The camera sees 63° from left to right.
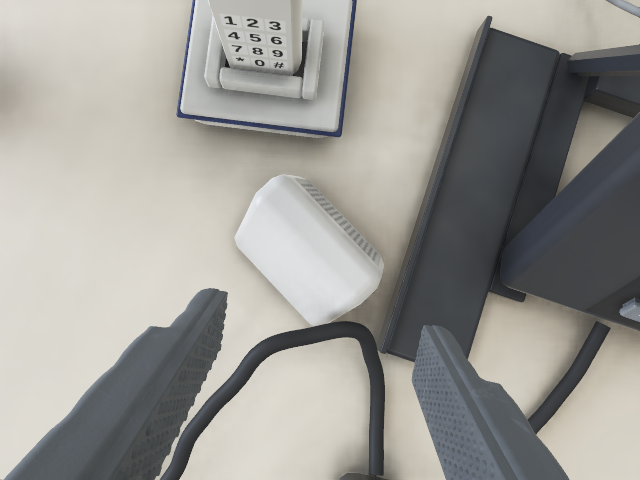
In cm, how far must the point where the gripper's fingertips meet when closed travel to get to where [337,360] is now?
15.3

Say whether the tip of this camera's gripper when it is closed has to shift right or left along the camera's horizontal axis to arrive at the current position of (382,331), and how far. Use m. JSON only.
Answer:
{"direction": "right", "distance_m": 0.041}

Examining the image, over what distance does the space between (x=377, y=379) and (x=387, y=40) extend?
9.16 inches

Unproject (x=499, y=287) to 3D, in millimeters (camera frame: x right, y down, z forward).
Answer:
(119, 32, 350)

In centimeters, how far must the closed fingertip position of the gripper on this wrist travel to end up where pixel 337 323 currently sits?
10.4

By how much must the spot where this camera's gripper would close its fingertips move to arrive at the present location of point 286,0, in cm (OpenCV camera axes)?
(-1.5, -14.5, 3.1)

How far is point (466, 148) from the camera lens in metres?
0.35

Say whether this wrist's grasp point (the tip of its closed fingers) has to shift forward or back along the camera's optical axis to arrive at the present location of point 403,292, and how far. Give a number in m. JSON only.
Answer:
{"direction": "forward", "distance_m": 0.130}

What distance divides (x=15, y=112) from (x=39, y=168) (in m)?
0.04

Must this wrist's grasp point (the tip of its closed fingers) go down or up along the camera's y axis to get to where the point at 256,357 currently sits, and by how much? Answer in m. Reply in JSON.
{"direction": "down", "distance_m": 0.028}

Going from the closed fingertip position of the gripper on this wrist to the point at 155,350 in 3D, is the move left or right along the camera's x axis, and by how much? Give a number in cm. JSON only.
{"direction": "left", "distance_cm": 4.4}

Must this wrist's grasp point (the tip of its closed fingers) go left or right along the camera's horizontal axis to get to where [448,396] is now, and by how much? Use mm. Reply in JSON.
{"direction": "right", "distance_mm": 37}

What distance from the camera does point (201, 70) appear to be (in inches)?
13.02

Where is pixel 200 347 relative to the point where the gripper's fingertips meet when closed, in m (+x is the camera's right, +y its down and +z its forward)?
(-0.036, -0.005, -0.048)

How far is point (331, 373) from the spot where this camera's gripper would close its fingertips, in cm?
15.5

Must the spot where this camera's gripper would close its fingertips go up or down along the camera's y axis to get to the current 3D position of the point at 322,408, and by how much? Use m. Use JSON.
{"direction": "down", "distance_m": 0.074}

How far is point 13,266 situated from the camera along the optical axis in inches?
13.72

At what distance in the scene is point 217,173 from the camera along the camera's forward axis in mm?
359

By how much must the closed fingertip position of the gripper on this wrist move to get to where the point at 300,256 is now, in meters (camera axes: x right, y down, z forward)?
(-0.011, -0.028, 0.088)

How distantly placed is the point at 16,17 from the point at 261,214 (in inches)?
9.24
